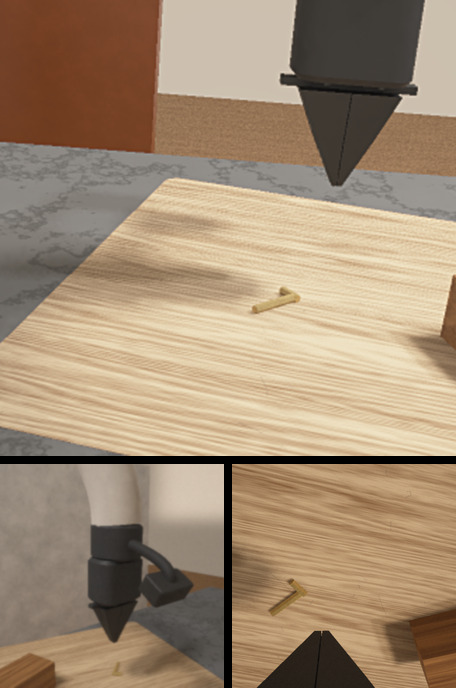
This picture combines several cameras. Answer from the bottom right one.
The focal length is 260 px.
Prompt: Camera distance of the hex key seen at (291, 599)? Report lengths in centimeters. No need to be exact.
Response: 21 cm

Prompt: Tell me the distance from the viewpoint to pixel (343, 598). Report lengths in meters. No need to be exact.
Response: 0.21 m

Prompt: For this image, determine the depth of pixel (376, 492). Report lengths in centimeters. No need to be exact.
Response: 17 cm

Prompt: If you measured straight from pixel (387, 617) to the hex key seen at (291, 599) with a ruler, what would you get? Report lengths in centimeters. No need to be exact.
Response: 8 cm

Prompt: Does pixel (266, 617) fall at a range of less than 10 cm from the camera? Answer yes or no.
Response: No

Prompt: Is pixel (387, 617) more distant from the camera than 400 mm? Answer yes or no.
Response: No

